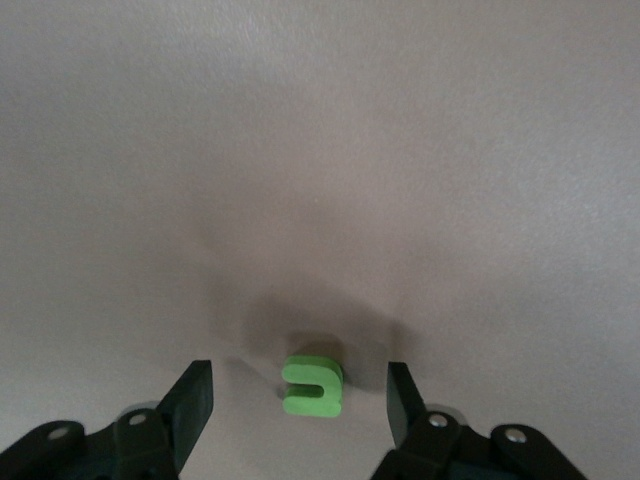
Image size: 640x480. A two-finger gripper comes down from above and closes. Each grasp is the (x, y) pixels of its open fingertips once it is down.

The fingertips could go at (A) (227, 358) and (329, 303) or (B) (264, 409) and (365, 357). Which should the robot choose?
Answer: B

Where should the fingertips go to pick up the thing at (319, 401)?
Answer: [[260, 379], [369, 385]]

